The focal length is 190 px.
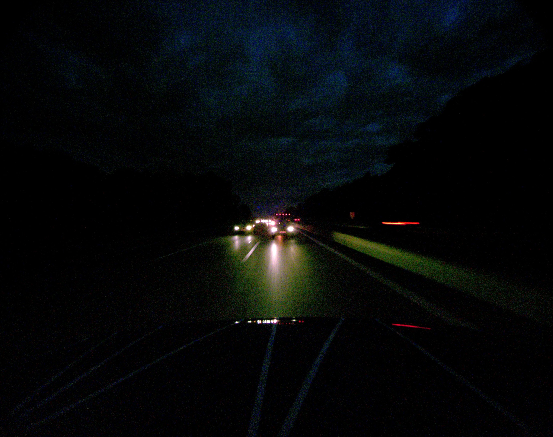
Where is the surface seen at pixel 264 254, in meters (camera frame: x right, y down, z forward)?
(-0.60, 1.59, 9.07)

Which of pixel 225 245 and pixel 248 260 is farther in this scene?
pixel 225 245

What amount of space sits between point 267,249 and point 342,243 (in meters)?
4.12

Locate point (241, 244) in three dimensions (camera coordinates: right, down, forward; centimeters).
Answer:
(-249, 162, 1331)

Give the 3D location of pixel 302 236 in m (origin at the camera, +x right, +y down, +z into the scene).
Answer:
(2.23, 1.38, 17.51)

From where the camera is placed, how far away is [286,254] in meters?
8.99

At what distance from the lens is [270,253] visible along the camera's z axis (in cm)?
928

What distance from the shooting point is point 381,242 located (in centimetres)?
676

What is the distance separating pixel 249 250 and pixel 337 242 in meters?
5.17

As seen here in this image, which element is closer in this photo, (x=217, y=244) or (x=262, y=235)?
(x=217, y=244)

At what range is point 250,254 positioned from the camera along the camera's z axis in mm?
9304

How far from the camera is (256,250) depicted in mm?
10441

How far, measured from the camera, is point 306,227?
2463 cm

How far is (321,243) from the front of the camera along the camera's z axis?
12.1 m

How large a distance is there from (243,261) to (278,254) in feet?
5.93

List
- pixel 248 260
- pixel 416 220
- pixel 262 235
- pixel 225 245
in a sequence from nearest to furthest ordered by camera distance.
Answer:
pixel 248 260 < pixel 225 245 < pixel 416 220 < pixel 262 235

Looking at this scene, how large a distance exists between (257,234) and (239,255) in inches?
475

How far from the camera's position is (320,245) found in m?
11.5

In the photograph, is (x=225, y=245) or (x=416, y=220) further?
(x=416, y=220)

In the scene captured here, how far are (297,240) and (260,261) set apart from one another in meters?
6.90

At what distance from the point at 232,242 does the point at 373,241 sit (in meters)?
10.1

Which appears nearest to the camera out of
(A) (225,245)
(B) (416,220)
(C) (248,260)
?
(C) (248,260)

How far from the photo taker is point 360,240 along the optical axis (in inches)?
335
